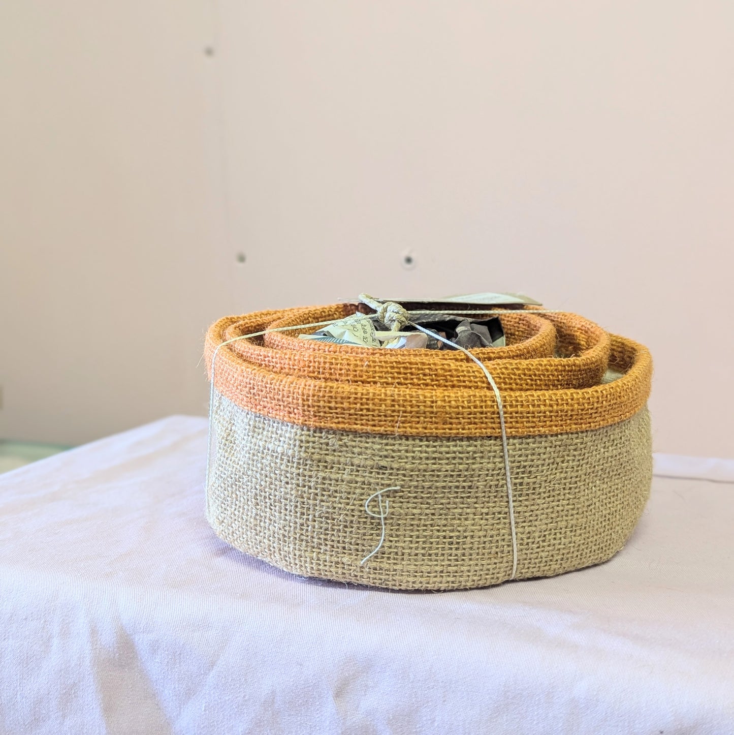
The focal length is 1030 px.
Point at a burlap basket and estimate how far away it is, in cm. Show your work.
Pixel: (429, 451)
Endpoints: (212, 451), (649, 451)
Size in pixels = 649 - 212 = 437 px
Real size ≈ 24.5 cm
Distance = focal length × real size / size in pixels = 1030 × 24.5 / 437 = 57.7 cm
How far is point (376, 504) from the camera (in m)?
0.567
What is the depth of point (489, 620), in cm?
55.6
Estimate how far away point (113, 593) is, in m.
0.588
